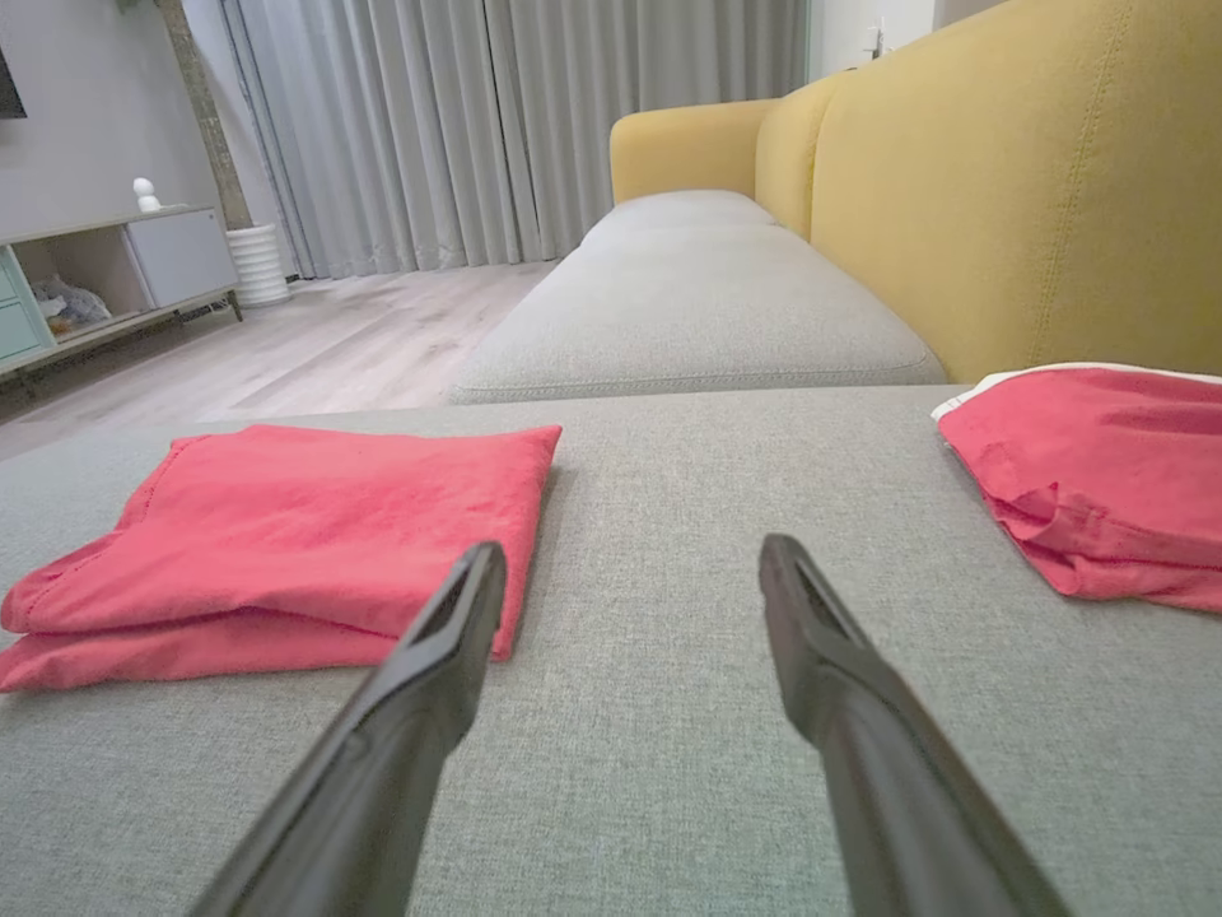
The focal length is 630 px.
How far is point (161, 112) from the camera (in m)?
2.798
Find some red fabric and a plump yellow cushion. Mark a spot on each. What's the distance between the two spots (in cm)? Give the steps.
Red fabric: pixel (269, 564), depth: about 25.4 cm
Plump yellow cushion: pixel (1116, 167), depth: about 48.1 cm
Gap across the image: about 61.0 cm
Depth gap = 48.1 - 25.4 = 22.7 cm
Total distance = sqrt(gap across the image^2 + depth gap^2) = sqrt(61.0^2 + 22.7^2) = 65.1 cm
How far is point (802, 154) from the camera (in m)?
1.543
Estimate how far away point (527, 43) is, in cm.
318.8
